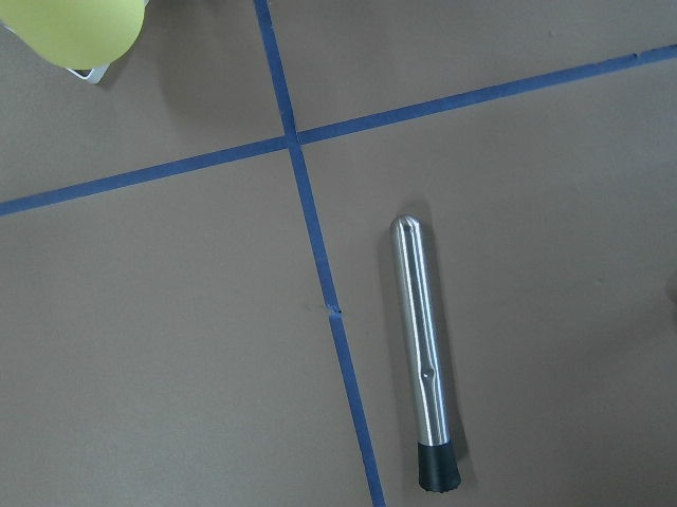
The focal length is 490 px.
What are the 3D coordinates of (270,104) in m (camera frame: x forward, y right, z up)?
(0.371, -0.052, 0.115)

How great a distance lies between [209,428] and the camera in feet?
1.29

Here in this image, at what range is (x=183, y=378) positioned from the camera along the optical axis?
38.9 cm

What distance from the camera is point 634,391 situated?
391mm

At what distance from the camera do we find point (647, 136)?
0.37 m

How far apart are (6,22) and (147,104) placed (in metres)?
0.13

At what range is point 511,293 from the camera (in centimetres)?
38.4

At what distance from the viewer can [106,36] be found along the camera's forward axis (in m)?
0.27

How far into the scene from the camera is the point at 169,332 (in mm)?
386

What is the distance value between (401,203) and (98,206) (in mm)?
232

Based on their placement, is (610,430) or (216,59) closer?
(216,59)

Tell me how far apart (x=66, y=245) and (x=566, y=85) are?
0.40 meters

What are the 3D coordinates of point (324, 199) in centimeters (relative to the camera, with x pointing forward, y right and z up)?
(37.7, -1.1, 4.4)

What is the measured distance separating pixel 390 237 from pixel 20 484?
36.0 centimetres

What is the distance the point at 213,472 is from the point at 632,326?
353 mm

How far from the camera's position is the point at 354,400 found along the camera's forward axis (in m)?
0.39

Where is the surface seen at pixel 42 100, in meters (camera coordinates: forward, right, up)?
(0.370, -0.224, 0.118)

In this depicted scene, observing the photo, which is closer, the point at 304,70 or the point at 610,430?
the point at 304,70

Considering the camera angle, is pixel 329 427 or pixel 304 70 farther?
pixel 329 427

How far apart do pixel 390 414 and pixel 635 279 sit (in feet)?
0.72

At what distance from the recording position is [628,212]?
0.38m
